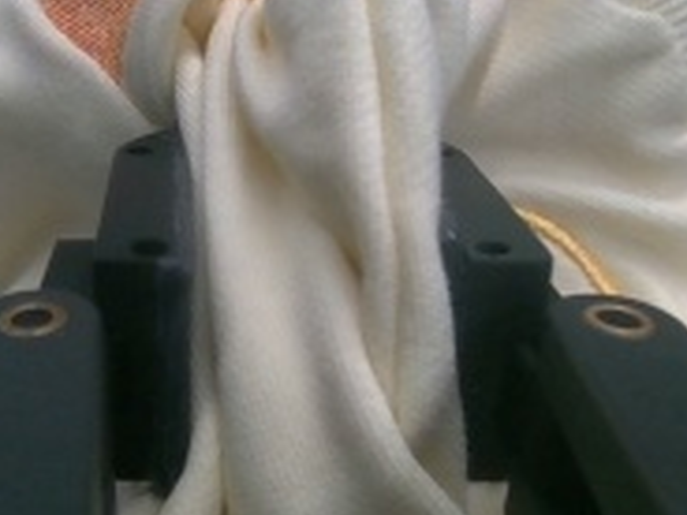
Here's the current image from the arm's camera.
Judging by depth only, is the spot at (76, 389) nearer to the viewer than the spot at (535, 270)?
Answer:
Yep.
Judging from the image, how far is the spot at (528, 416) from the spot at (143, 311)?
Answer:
That's roughly 0.042 m.
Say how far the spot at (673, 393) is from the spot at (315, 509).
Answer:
Somewhere around 0.036 m.
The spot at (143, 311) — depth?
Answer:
I'd say 0.082 m.
